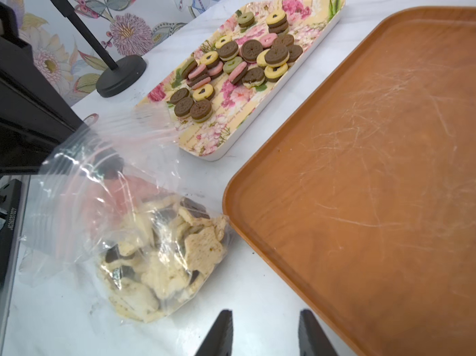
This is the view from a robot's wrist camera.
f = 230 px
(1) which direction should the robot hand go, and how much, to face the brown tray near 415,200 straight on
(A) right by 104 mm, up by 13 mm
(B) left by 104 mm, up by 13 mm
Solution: A
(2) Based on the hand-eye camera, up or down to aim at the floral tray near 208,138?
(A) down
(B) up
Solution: B
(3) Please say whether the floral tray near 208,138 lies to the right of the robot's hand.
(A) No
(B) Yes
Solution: A
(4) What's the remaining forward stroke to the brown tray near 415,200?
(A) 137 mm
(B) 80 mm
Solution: B
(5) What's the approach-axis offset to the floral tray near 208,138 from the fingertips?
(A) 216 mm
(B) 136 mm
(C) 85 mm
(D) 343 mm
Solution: A
